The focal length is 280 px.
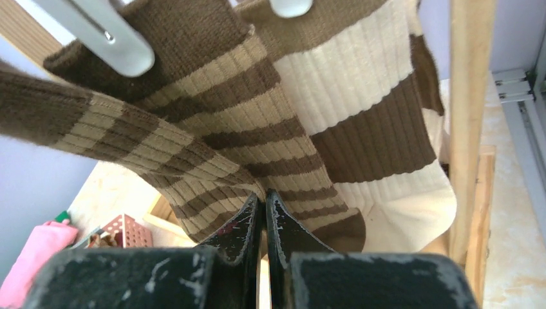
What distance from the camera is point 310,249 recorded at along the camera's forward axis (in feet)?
0.26

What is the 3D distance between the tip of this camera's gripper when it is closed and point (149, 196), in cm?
63.8

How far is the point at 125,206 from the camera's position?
0.73 metres

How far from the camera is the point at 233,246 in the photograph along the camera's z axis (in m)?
0.08

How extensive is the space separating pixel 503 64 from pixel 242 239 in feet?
1.85

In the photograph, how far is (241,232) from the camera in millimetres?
87

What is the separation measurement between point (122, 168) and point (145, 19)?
867 millimetres

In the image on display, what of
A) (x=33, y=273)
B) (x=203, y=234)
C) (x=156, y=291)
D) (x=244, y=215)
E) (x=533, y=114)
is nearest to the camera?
(x=156, y=291)

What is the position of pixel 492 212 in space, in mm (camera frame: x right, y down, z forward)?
(275, 71, 346)

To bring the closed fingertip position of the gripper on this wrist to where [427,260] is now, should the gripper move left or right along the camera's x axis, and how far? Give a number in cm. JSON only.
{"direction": "right", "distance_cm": 2.2}

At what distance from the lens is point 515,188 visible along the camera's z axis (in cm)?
35.0

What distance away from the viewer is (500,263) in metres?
0.31

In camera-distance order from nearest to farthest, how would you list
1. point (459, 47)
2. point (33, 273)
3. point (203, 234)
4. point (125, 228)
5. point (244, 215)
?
point (244, 215), point (459, 47), point (203, 234), point (125, 228), point (33, 273)

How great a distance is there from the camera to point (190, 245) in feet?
1.79

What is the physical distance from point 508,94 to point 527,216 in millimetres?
216

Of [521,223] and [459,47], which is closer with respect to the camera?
[459,47]

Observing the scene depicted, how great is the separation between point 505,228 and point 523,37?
295 millimetres

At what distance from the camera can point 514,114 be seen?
1.373ft

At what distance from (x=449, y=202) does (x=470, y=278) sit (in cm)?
16.5

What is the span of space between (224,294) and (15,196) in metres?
1.06

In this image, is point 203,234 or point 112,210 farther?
point 112,210

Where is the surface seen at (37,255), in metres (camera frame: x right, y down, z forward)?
(-0.571, 0.240, 0.665)

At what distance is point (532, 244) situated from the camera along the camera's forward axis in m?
0.31

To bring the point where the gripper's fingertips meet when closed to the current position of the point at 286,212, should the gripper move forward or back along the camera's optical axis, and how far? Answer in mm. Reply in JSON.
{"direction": "back", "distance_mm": 41}

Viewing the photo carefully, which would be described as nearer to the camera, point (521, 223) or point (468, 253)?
point (468, 253)

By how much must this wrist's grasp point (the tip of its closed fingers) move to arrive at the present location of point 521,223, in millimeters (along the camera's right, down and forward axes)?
(299, 58, 177)

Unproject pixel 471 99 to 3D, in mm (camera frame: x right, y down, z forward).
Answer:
(112, -32, 155)
